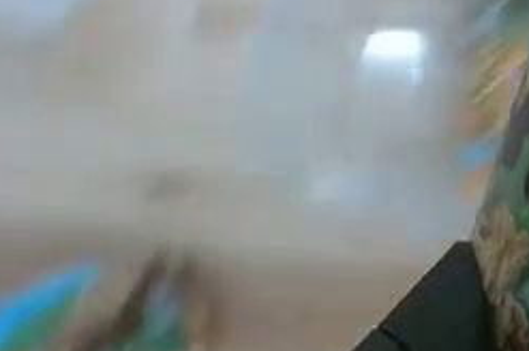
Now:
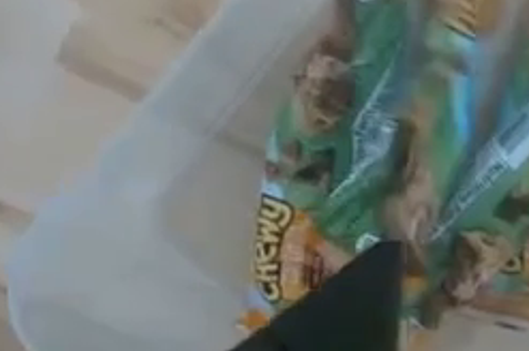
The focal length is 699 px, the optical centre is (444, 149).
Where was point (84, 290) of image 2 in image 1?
[292, 232]
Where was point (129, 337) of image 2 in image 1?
[350, 263]
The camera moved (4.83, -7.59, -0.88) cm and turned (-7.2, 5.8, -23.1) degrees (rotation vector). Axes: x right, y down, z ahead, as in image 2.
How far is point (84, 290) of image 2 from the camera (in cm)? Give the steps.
Match in image 1: (292, 232)
Lens distortion: small
Without the rotation = (292, 232) rotated by (7.2, -5.8, 23.1) degrees = (215, 65)
Shift in y = 65 - 290 = -225 px
Pixels from centre = 65 - 149 = -84 px
Depth = (focal length × move down - pixels from centre × move ahead) / shift = (699 × (-7.59) - (-84) × (-0.88)) / (-225) = (-5305.41 - 73.92) / (-225) = -5379.33 / (-225) = 23.9 cm
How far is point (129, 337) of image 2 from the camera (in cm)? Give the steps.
Match in image 1: (350, 263)
Lens distortion: small
Without the rotation = (350, 263) rotated by (7.2, -5.8, 23.1) degrees = (259, 117)
Shift in y = 117 - 337 = -220 px
Pixels from centre = 117 - 149 = -32 px
Depth = (focal length × move down - pixels from centre × move ahead) / shift = (699 × (-7.59) - (-32) × (-0.88)) / (-220) = (-5305.41 - 28.16) / (-220) = -5333.57 / (-220) = 24.2 cm
